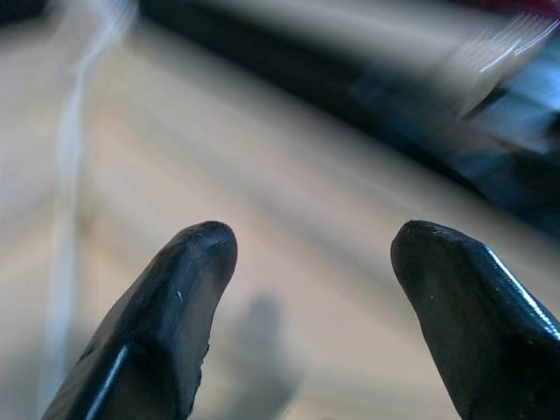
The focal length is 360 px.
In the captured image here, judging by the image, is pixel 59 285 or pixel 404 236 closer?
pixel 404 236

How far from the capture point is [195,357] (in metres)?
0.073

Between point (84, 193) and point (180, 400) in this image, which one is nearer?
point (180, 400)

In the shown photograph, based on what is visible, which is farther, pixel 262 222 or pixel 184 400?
pixel 262 222

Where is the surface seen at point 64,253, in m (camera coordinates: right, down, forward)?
(-0.112, 0.023, 0.180)

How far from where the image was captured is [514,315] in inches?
2.34

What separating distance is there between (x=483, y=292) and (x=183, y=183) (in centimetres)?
18.6

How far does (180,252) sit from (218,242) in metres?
0.015

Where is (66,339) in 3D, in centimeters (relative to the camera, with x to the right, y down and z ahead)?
(-9.3, 5.5, 14.9)

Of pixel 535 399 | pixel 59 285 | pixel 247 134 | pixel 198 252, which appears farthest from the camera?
pixel 247 134

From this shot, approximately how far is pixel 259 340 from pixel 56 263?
0.109 metres

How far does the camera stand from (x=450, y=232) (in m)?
0.082

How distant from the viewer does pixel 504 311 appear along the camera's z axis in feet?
0.199

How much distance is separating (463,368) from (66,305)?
16.4 centimetres

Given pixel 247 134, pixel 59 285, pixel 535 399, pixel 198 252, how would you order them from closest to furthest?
pixel 535 399
pixel 198 252
pixel 59 285
pixel 247 134

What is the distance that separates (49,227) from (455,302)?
199 mm

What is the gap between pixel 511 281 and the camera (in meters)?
0.065

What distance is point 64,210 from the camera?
0.195 metres

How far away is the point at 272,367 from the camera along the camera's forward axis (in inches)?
6.03

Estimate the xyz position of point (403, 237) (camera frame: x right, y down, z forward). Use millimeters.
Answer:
(33, 8, 98)

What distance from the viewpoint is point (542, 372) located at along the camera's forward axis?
54mm

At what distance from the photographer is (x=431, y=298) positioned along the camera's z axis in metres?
0.082

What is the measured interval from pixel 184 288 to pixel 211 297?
0.060 ft
